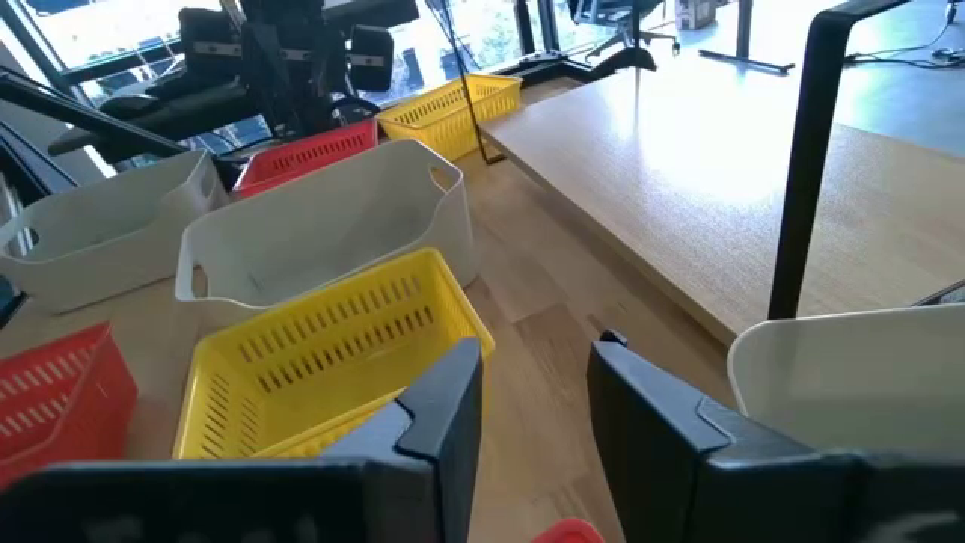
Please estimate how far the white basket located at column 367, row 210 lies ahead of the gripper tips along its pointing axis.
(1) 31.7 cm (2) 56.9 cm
(1)
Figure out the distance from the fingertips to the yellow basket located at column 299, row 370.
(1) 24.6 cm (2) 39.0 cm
(1)
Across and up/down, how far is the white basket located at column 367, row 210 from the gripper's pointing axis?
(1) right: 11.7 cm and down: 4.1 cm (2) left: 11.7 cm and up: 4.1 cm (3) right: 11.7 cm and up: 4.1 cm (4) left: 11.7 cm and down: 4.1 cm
(4)
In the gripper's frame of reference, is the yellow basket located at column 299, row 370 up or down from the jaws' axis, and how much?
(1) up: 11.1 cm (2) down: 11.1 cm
(2)
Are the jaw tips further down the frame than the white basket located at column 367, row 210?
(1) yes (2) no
(1)
